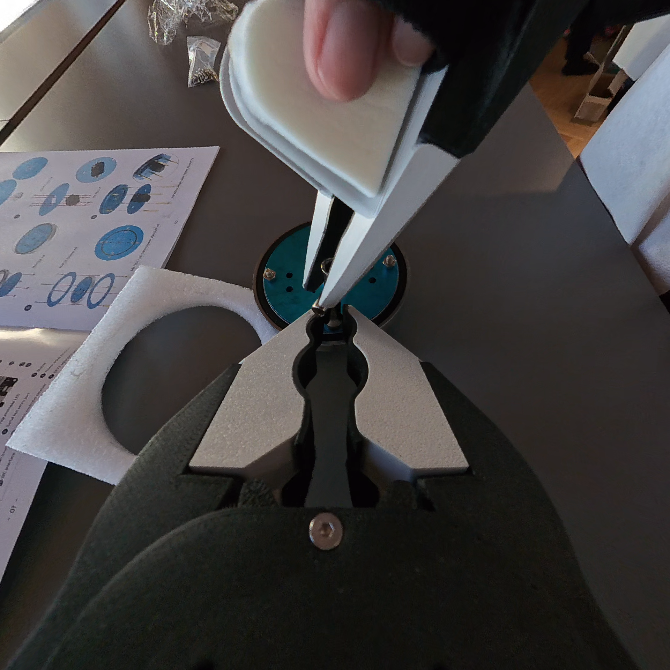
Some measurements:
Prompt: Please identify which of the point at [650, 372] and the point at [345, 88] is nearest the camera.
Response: Of the point at [650, 372] and the point at [345, 88], the lower depth value goes to the point at [345, 88].

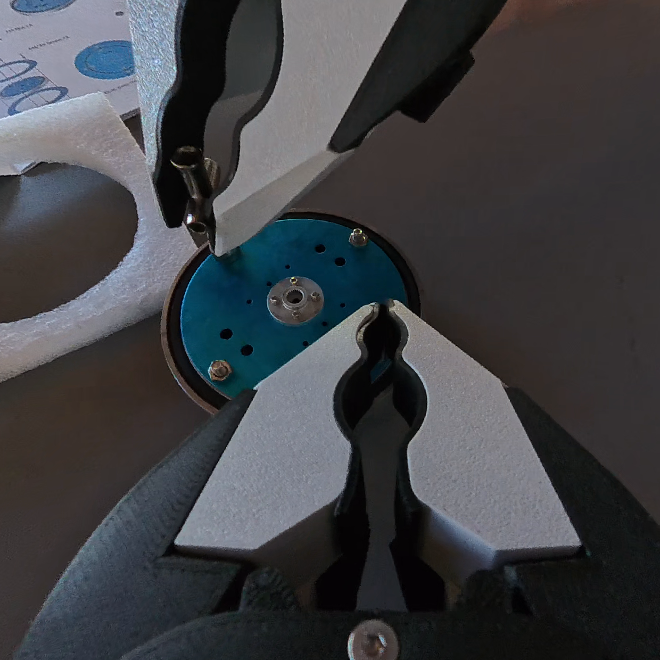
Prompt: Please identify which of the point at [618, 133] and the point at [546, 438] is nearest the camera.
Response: Of the point at [618, 133] and the point at [546, 438], the lower depth value goes to the point at [546, 438].

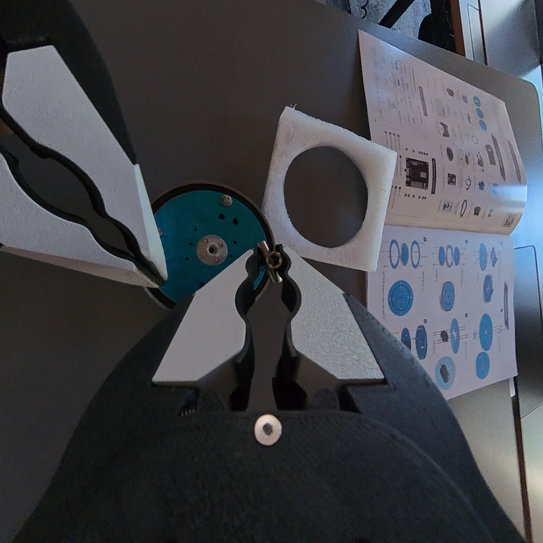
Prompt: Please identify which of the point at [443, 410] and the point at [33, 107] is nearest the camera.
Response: Of the point at [443, 410] and the point at [33, 107], the lower depth value goes to the point at [443, 410].

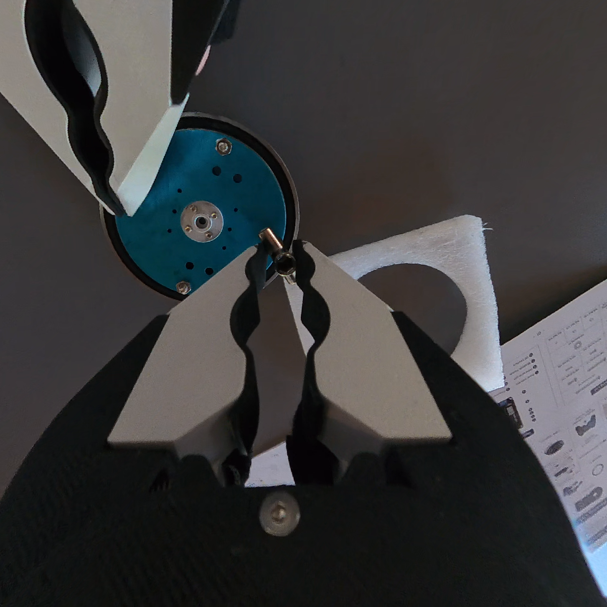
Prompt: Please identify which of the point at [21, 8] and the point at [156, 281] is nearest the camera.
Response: Of the point at [21, 8] and the point at [156, 281], the lower depth value goes to the point at [21, 8].

